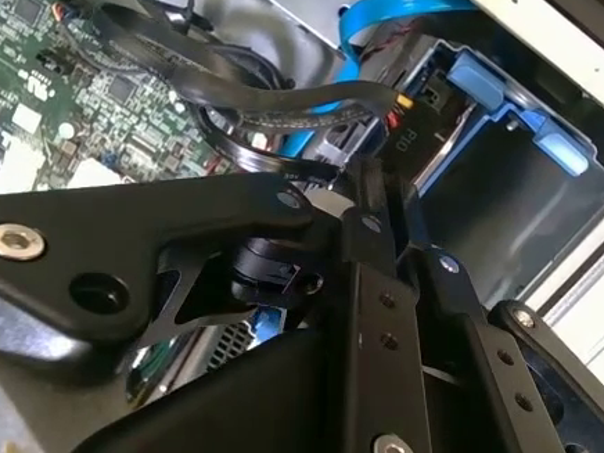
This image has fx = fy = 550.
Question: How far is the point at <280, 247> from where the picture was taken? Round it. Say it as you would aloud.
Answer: Eleven centimetres.

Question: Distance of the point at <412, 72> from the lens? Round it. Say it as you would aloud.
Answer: Sixteen centimetres.

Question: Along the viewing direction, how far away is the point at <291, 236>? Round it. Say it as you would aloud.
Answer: Eleven centimetres.

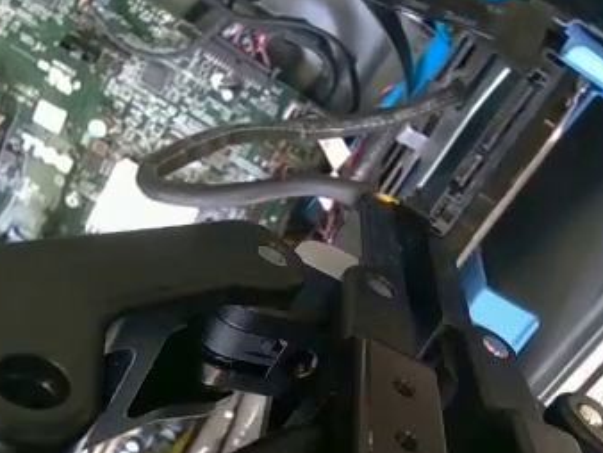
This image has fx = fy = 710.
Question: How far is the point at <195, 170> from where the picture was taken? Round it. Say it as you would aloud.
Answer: Thirty-five centimetres.

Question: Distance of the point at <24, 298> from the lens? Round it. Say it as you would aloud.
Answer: Eight centimetres.

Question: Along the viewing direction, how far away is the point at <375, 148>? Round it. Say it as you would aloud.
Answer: Twenty-seven centimetres.

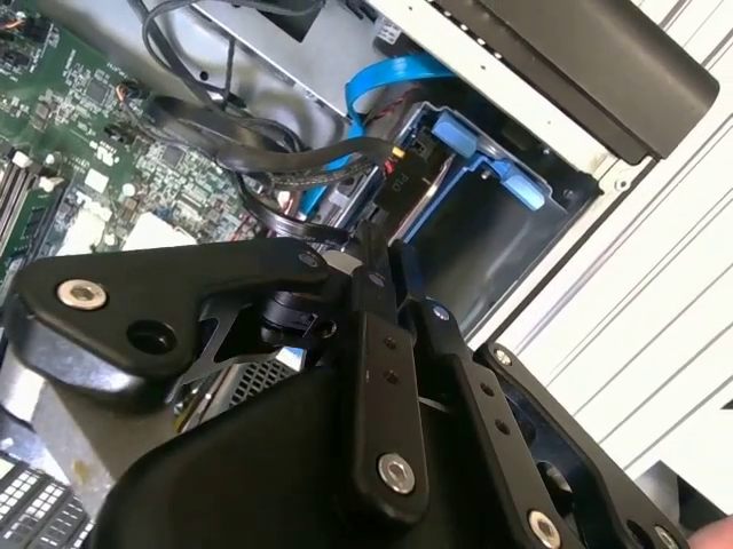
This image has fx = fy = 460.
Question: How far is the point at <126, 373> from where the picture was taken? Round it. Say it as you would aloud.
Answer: Seven centimetres.

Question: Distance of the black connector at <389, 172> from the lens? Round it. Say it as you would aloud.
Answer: Seventeen centimetres.

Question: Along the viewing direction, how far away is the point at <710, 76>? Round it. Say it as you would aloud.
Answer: Fourteen centimetres.

